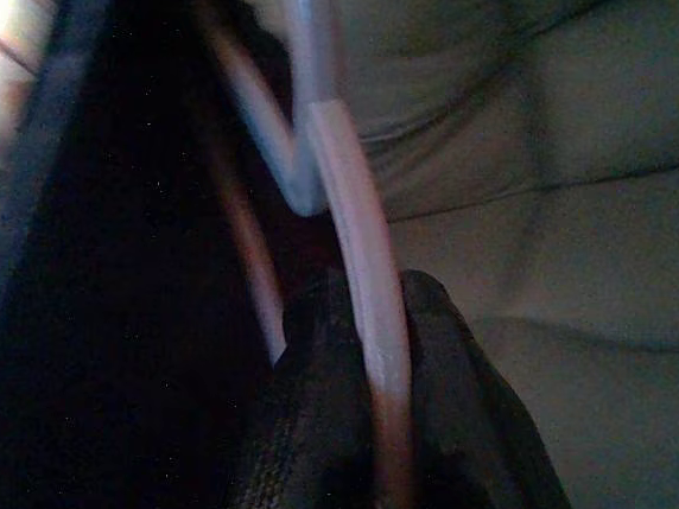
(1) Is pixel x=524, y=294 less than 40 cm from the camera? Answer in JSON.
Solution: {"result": false}
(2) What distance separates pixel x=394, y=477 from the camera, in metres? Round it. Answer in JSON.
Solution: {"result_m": 0.06}
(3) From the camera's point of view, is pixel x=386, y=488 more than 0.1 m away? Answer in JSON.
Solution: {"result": false}
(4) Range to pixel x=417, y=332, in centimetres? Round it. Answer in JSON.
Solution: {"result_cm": 7}
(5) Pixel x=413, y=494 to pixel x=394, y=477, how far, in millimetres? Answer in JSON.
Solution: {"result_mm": 3}
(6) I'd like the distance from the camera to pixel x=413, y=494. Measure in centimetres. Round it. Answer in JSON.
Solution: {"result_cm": 6}
